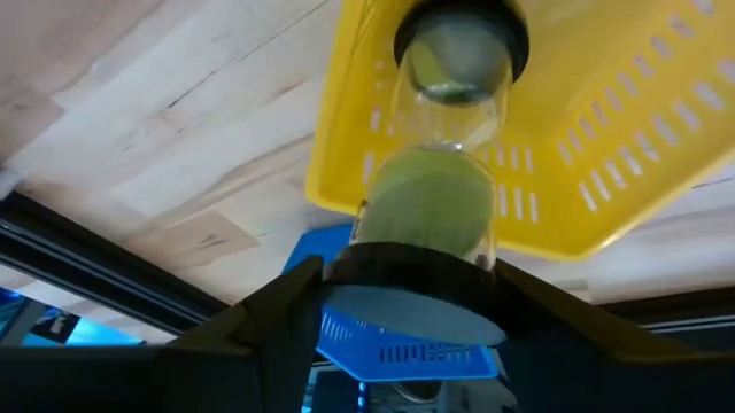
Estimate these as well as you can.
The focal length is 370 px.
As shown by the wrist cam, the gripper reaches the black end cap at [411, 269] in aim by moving up.
